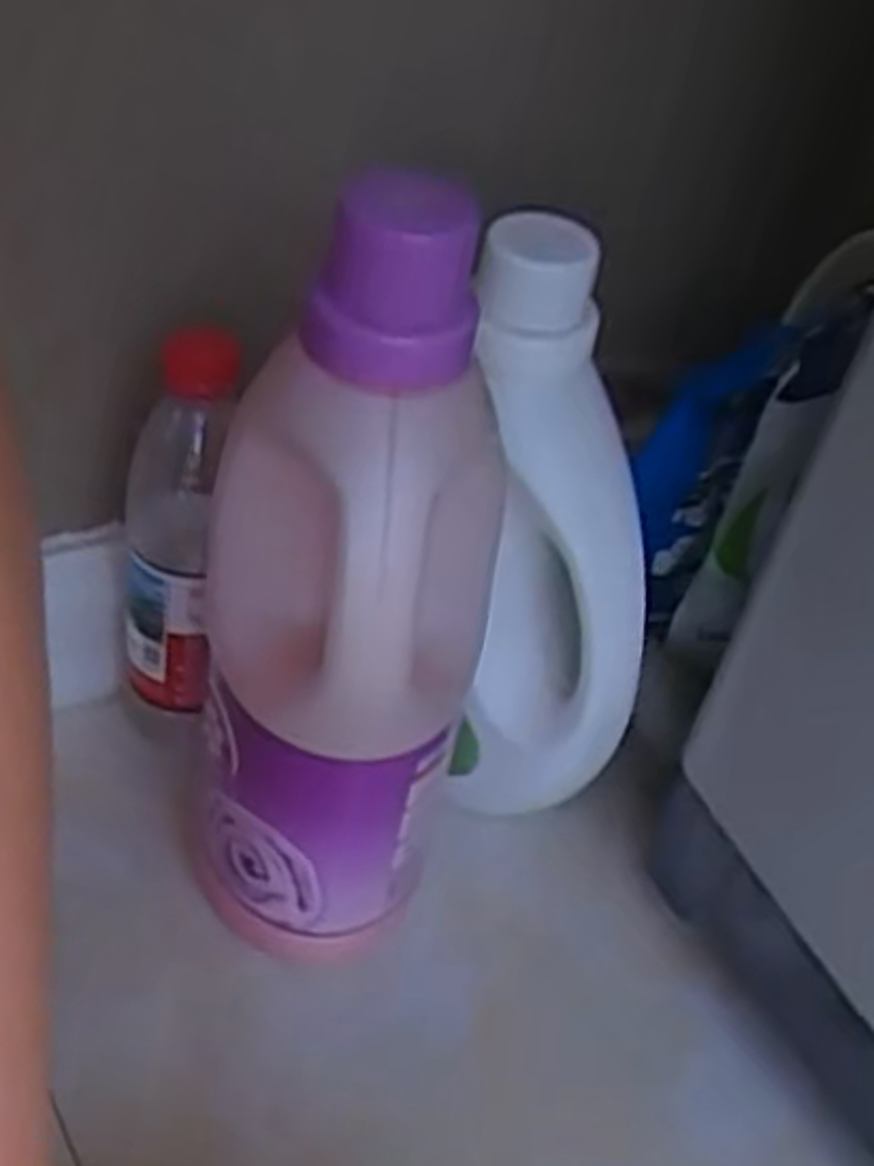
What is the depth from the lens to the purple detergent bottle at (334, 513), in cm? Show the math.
Edges: (408, 173), (289, 952)
Actual size across the line of sight: about 30.6 cm
Size in pixels = sqrt((408 - 289)^2 + (952 - 173)^2) = 788 px
Focal length: about 1310 px
Depth = focal length * actual size / size in pixels = 1310 * 30.6 / 788 = 50.9 cm
